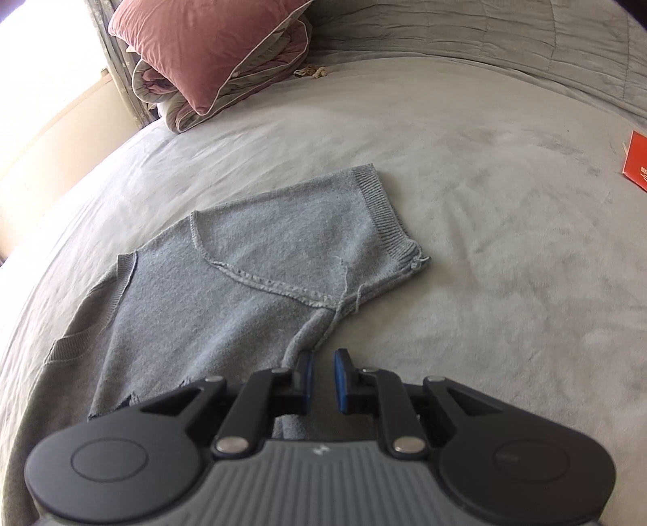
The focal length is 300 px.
How far off is the surface at (189, 60) from whoever took this picture, in centimetres? 43.9 cm
Let me know the depth of the surface at (324, 192). Report lengths in centimetres. 26.0 cm
Which is the more faraway one, the surface at (249, 149) or the surface at (436, 349)? the surface at (249, 149)
What's the as-the-crow-flies distance from the surface at (249, 149) to the surface at (152, 457), in centimetres? 39.4 cm
